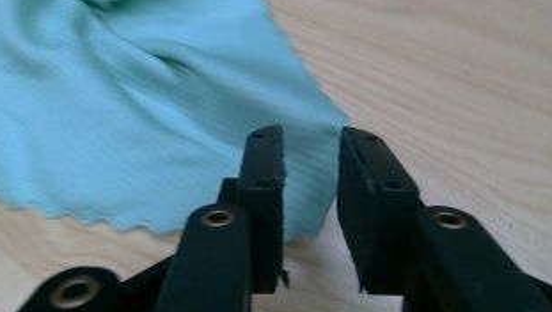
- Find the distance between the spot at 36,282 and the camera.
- roughly 12.4 cm
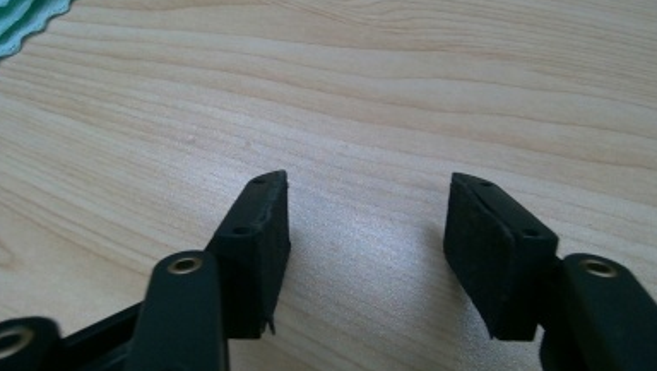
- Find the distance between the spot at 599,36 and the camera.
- roughly 15.4 cm
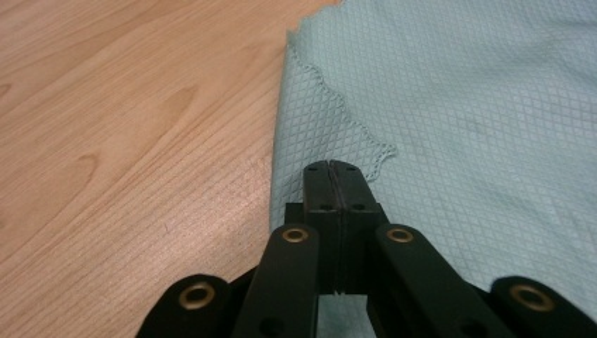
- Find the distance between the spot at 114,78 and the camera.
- roughly 14.2 cm
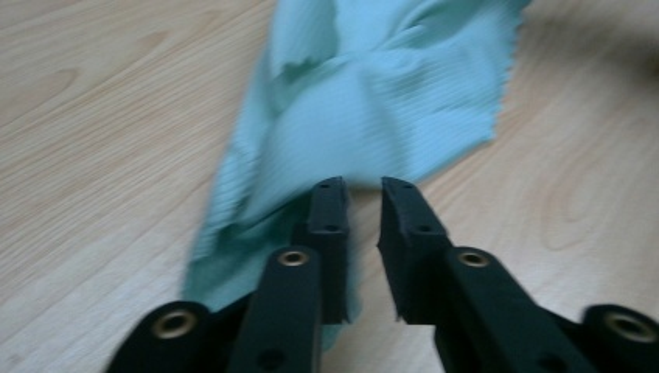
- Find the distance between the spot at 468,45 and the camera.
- roughly 20.7 cm
